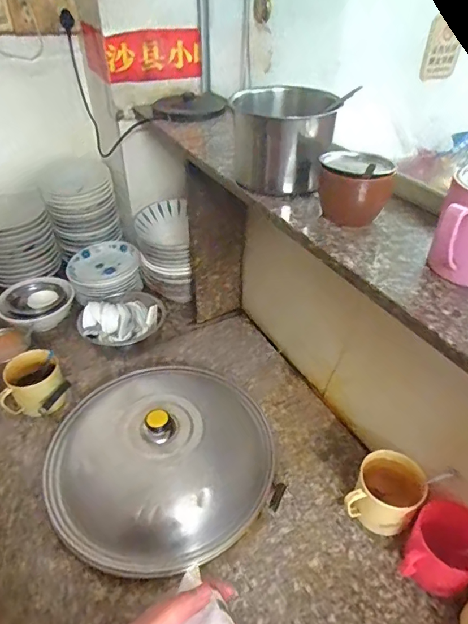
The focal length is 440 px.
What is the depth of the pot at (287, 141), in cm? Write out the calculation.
Endpoints: (234, 94), (355, 93)
Actual span ≈ 17.3 cm
Span in the image = √((355 − 234)² + (94 − 93)²) = 121 px
Depth = focal length × actual span ÷ span in the image = 440 × 17.3 ÷ 121 = 62.9 cm
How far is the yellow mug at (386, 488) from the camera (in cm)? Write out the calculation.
Endpoints: (407, 456), (364, 528)
Actual span ≈ 13.2 cm
Span in the image = √((407 − 364)² + (528 − 456)²) = 84 px
Depth = focal length × actual span ÷ span in the image = 440 × 13.2 ÷ 84 = 69.1 cm
